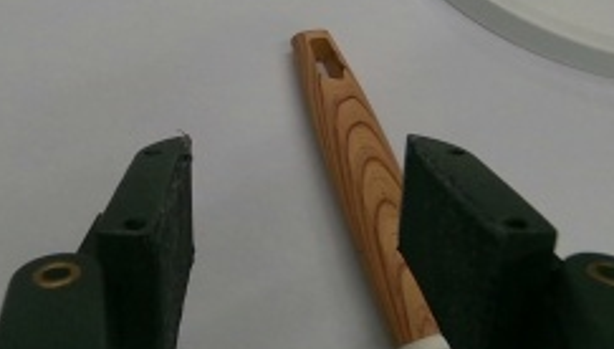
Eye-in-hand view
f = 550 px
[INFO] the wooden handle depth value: 6.6 in
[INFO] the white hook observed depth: White hook not visible
